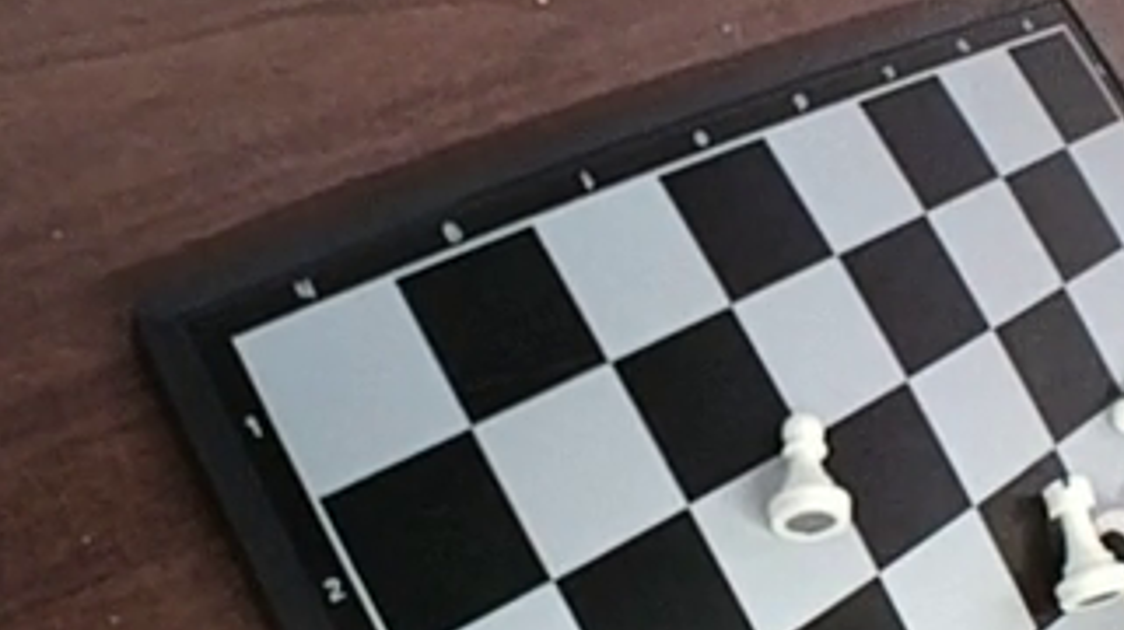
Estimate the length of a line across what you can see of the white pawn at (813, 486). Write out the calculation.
Physical size ≈ 2.3 cm
Edge pixels: (804, 542), (824, 428)
Size in the image = sqrt((824 - 804)^2 + (542 - 428)^2) = 116 px
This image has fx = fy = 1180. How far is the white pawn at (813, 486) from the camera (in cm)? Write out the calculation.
Distance = focal length * physical size / size in the image = 1180 * 2.3 / 116 = 23.4 cm
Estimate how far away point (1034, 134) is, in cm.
28.8
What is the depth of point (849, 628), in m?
0.225
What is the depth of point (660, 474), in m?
0.224
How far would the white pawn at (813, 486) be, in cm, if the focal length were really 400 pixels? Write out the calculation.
Distance = focal length * physical size / size in the image = 400 * 2.3 / 116 = 7.9 cm
